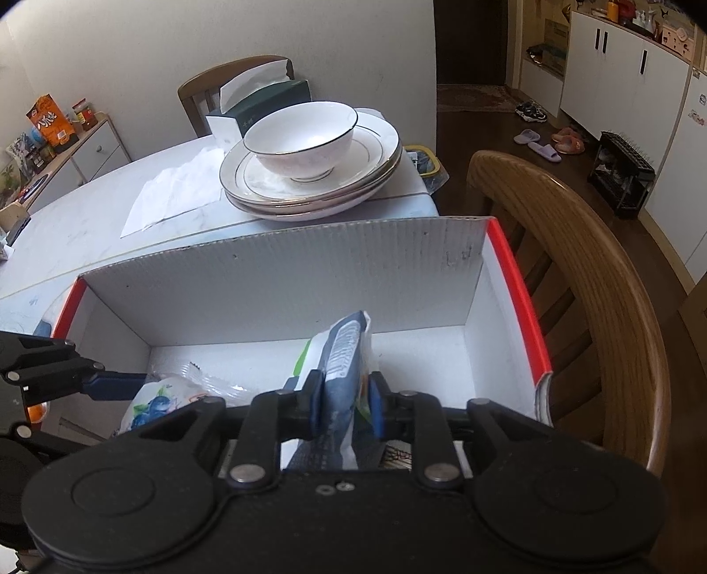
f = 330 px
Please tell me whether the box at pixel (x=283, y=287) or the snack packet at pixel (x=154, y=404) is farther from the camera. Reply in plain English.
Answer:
The box is further away.
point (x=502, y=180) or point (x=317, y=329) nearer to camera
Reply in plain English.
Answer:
Point (x=317, y=329) is nearer.
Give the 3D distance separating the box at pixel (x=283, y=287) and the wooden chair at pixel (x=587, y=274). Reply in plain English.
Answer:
I get 0.283 meters.
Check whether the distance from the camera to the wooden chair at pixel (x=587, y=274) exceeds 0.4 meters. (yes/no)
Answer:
No.
